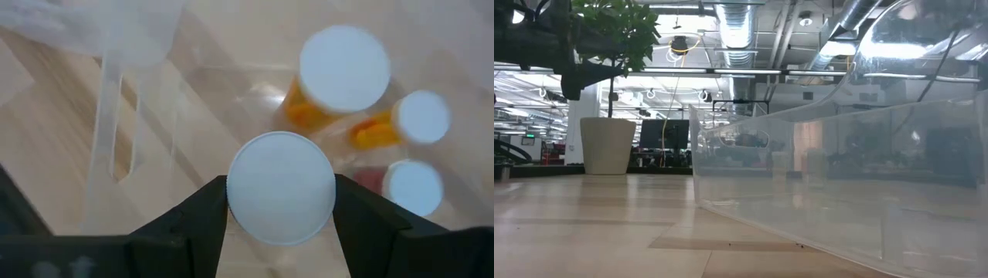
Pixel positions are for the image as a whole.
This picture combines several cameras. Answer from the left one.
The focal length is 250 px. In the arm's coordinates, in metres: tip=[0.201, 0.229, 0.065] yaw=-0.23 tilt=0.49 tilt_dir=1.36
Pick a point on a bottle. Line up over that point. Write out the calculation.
Bottle: pixel (281, 187)
Where the gripper would land: (272, 183)
Gap right in the picture: about 0.002 m
Gap up in the picture: about -0.001 m
Picture right, in the arm's axes = (cos(yaw), sin(yaw)) = (cos(-0.23), sin(-0.23)) = (0.974, -0.228)
Picture up, in the arm's axes = (-sin(yaw), cos(yaw)) = (0.228, 0.974)
Move = gap right * picture right + gap up * picture up = 0.002 * (0.974, -0.228) + (-0.001) * (0.228, 0.974) = (0.002, -0.001) m
Target = tip + move = (0.201, 0.229) + (0.002, -0.001) = (0.203, 0.228) m
Length of the move = sqrt(0.002^2 + (-0.001)^2) = 0.002 m
Lined up before moving (within 0.02 m)? 0.002 < 0.02, so yes
